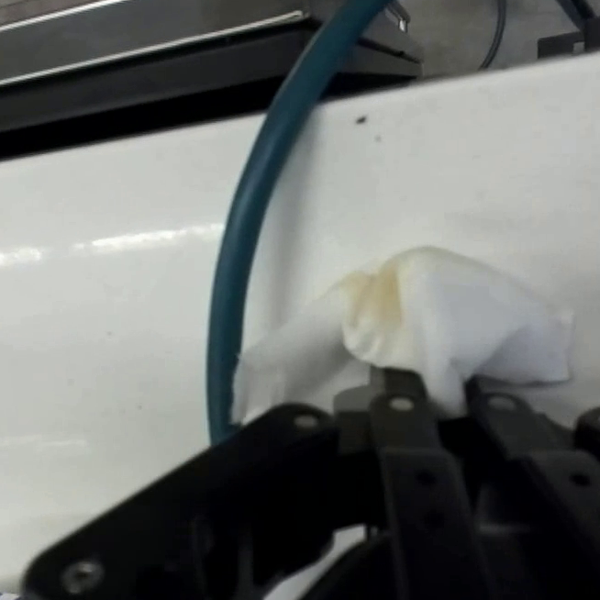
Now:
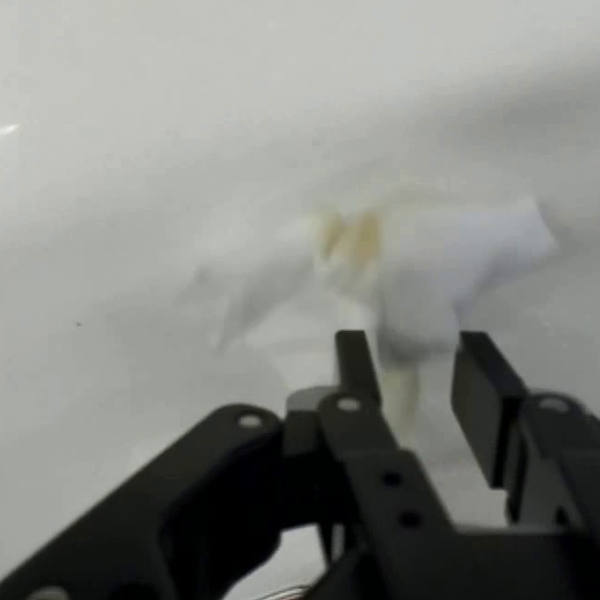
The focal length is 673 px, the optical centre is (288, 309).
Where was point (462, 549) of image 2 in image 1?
on the gripper
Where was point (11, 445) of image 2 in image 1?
out of view
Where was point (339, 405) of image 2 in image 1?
on the gripper
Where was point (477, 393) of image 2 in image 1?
on the gripper
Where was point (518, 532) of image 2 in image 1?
on the gripper
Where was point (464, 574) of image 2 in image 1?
on the gripper
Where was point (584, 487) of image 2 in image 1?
on the gripper
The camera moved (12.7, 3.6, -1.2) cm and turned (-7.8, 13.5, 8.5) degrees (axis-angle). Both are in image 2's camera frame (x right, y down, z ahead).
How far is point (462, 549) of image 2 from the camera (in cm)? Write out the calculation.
In image 1: it moves with the camera, so can't triangulate
Estimated depth: about 8.3 cm
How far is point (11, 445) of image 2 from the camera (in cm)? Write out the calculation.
In image 1: out of view, so can't triangulate
Estimated depth: about 24.3 cm
